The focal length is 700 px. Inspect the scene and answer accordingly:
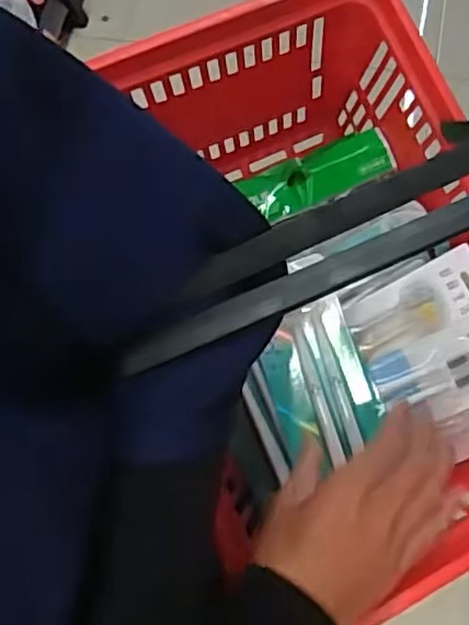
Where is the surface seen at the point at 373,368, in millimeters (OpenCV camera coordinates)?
(110, 41, 552)

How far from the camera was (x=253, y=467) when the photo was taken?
1.847 ft

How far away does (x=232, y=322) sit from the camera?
363mm

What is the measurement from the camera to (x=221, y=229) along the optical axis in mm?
363

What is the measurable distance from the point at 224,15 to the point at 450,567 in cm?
41.3

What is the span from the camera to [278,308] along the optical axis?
363 millimetres

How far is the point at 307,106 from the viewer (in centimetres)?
66.7

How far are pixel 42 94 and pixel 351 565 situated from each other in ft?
1.019

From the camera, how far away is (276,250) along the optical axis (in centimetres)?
36.9

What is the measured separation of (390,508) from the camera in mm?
433

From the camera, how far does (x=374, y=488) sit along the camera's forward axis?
0.434 metres

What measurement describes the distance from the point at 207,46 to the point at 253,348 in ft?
0.902

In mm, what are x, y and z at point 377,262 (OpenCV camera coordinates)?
(76, -27, 363)

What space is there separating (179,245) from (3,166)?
117mm

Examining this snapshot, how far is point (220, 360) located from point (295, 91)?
35.9 cm

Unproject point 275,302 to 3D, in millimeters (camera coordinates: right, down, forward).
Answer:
(22, -7, 363)

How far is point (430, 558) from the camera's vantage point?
1.566ft

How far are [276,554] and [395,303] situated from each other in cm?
20.9
